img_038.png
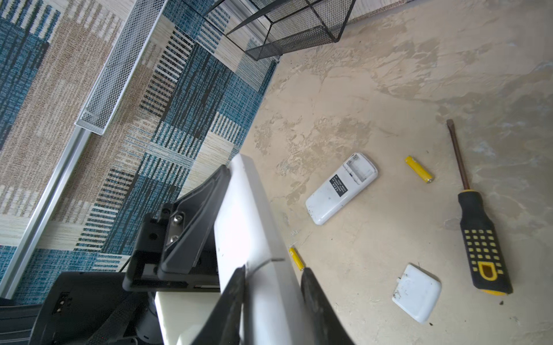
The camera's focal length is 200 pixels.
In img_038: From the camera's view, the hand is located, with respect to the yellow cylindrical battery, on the left.
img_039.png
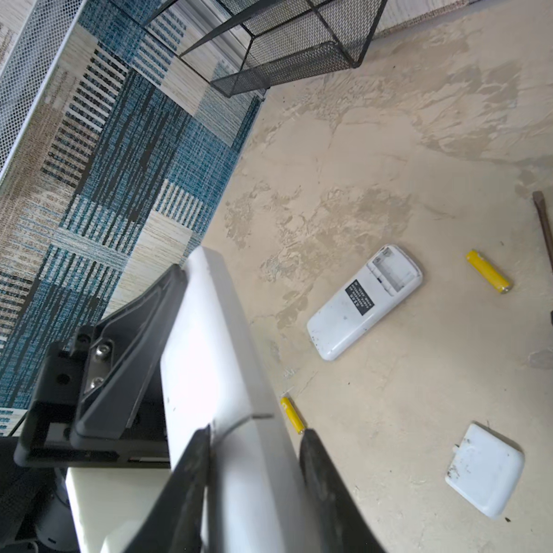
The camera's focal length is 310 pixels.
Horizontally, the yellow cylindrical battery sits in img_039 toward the right.
